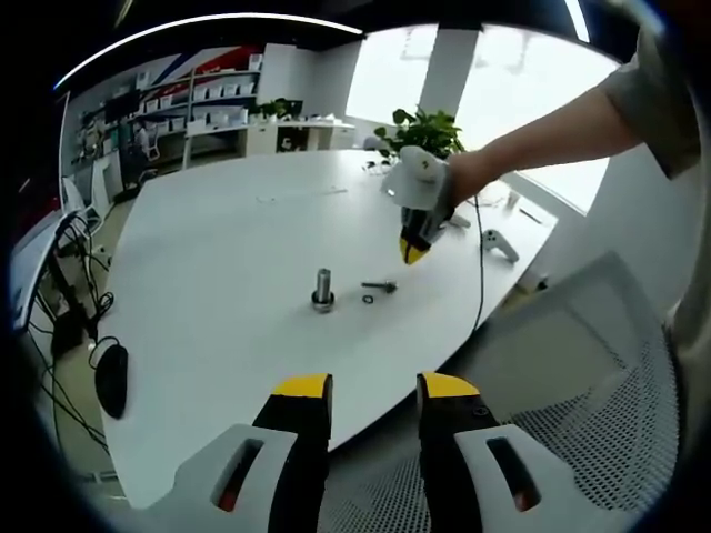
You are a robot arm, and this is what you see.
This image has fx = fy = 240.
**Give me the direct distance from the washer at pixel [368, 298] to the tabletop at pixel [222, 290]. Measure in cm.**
24.6

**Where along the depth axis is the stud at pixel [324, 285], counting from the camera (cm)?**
32.2

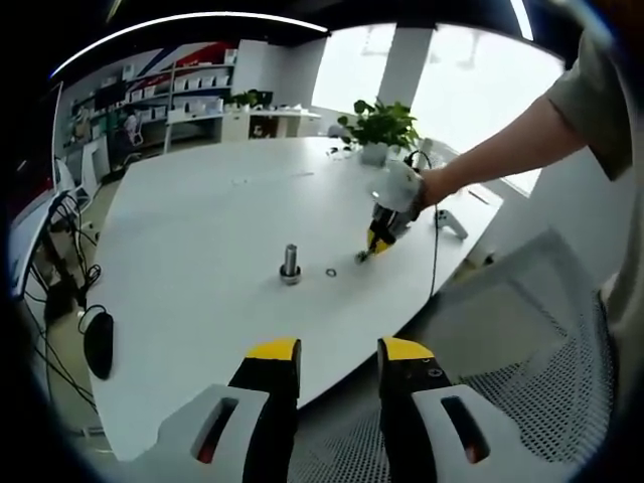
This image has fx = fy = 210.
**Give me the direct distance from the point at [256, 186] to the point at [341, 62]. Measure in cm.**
426.7

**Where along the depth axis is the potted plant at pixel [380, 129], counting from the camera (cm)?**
92.6

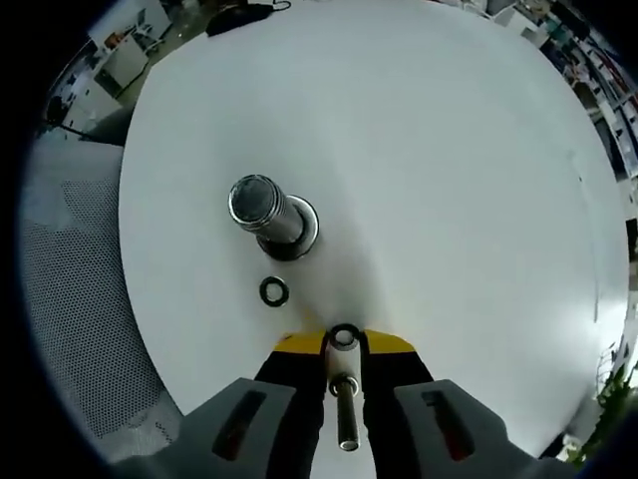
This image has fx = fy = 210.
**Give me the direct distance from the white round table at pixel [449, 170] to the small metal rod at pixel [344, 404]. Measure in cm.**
17.1

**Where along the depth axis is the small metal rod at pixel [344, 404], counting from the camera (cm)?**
8.9

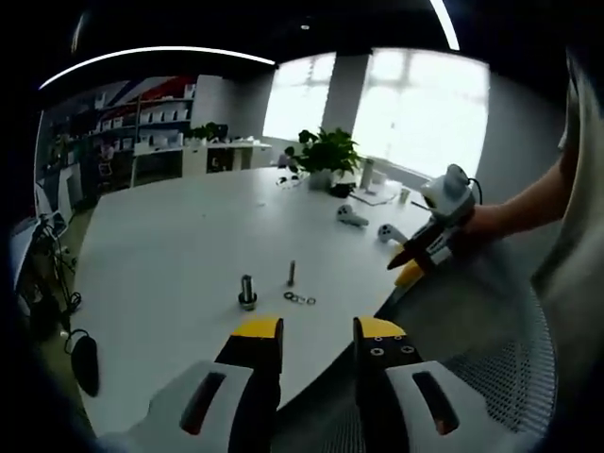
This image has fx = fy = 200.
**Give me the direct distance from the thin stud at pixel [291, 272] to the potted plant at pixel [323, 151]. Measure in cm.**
81.6

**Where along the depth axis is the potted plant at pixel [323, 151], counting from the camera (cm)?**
102.8

